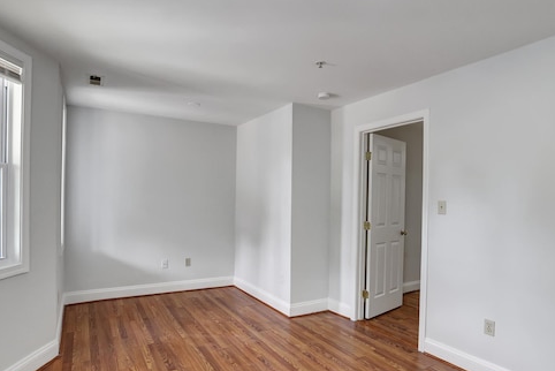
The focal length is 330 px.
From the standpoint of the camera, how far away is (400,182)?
4091 millimetres

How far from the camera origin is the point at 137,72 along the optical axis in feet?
9.45

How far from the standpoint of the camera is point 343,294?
375 cm

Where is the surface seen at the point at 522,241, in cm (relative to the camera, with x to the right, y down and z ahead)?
(170, 40, 233)

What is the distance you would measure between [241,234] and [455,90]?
126 inches

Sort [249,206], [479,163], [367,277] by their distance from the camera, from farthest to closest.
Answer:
[249,206], [367,277], [479,163]

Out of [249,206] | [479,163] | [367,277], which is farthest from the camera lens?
[249,206]

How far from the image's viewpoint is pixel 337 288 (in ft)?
12.6

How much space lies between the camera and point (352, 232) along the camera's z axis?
12.0ft

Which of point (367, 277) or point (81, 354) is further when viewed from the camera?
point (367, 277)

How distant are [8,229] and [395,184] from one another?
3.77 metres

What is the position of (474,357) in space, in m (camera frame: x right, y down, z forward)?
(1.52, 1.33, 2.52)

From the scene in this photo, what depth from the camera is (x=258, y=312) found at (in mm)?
3762

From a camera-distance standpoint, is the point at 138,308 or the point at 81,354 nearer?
the point at 81,354

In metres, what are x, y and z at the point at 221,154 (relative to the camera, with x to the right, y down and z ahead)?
(-0.84, -0.44, 4.90)

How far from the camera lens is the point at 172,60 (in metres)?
2.63

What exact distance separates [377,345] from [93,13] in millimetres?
3359

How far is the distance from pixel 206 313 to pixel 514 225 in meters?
3.04

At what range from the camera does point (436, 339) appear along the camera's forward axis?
279cm

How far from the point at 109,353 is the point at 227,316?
1.29 metres

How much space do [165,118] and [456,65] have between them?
3.45 m

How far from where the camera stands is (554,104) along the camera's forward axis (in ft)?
7.34

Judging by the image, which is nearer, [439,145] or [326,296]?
[439,145]
